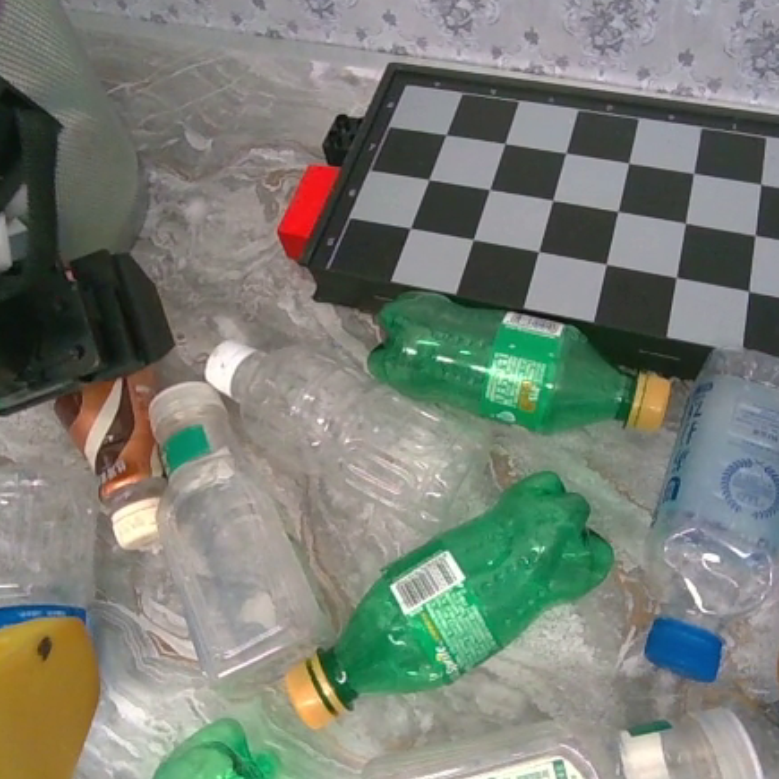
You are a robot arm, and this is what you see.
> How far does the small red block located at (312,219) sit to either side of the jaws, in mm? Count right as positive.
-75
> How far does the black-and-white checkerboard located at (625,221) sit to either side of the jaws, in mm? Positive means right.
117
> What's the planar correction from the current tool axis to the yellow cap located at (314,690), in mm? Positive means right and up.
(-53, -187)
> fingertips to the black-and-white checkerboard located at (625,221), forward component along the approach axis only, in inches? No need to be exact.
14
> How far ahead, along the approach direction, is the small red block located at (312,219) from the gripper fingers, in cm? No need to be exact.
38
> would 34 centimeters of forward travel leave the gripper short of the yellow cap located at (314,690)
no
